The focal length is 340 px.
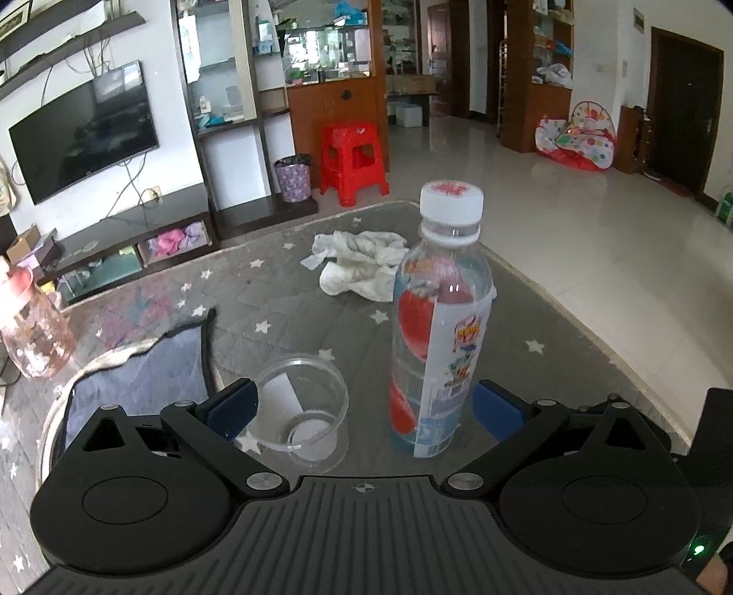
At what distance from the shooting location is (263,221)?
1.997m

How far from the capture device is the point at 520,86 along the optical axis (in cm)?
276.4

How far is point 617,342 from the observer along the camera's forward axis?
117.5cm

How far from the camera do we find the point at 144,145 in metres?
1.671

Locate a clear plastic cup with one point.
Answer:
(304, 411)

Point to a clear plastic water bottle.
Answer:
(435, 334)

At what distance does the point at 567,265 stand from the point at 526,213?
2.006 feet

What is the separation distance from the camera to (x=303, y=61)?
194.0 centimetres

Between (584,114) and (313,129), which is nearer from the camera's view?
(313,129)

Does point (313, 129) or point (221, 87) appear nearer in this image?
point (221, 87)

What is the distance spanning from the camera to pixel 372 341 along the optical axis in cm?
39.5

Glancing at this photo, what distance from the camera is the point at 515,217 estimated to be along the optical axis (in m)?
2.022

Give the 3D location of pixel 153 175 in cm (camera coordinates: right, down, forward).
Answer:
(-139.5, -82.3, 184.4)

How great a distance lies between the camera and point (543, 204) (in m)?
2.166

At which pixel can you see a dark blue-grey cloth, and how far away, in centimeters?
(138, 366), 36.7 centimeters

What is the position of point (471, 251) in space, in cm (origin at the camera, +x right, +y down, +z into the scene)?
(5.5, -2.5, 16.9)

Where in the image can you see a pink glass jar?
(32, 329)

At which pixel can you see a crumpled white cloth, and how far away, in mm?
(362, 263), 488 mm

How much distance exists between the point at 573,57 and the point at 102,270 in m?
4.803

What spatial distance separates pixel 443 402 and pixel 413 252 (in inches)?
4.13

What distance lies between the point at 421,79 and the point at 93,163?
385.8 cm

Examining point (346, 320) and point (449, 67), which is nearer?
point (346, 320)
